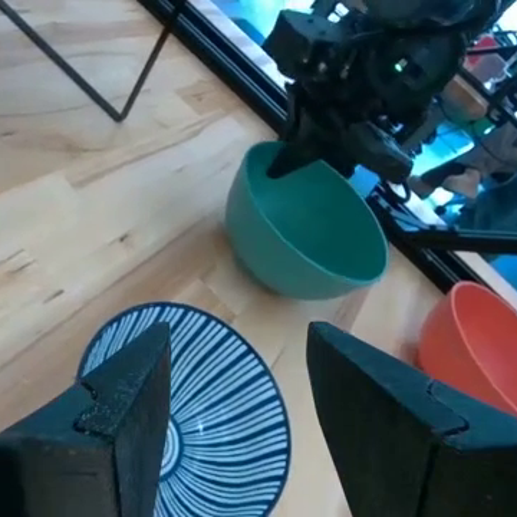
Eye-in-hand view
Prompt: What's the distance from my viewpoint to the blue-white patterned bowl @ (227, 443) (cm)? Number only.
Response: 26.6

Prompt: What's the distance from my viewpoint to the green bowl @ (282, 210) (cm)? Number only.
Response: 46.0

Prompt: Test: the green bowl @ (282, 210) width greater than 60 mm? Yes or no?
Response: Yes

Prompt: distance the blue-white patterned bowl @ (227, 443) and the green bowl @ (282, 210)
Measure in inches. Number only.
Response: 10.1

